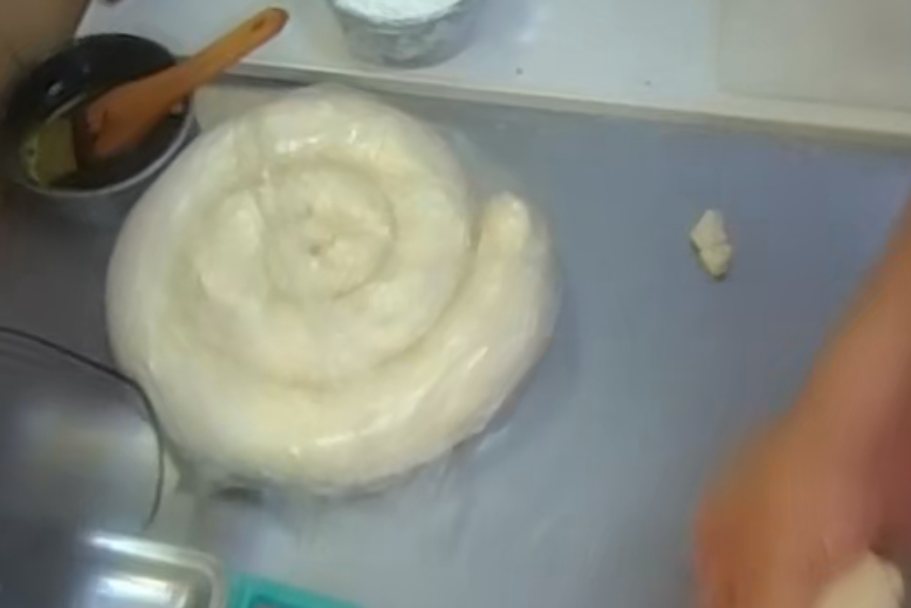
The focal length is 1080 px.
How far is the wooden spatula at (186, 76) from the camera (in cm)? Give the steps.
Edges: (85, 142), (288, 13)
Actual span ~ 17.0 cm
Apparent span = sqrt((288 - 85)**2 + (142 - 13)**2) = 241 px
Depth = focal length * actual span / apparent span = 1080 * 17.0 / 241 = 76.2 cm
